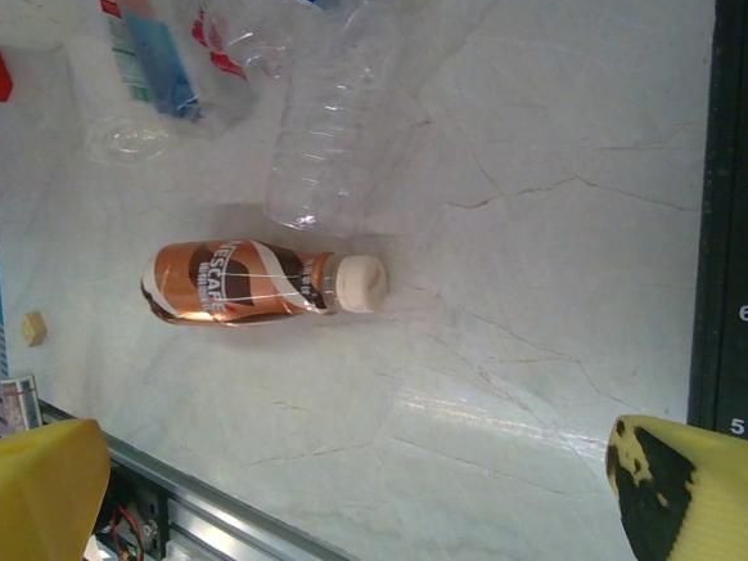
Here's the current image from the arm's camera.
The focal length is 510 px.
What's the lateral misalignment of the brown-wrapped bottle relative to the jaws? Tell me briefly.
Should be 6.3 centimetres left.
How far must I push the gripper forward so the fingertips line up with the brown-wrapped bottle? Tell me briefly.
Still 19.1 centimetres.
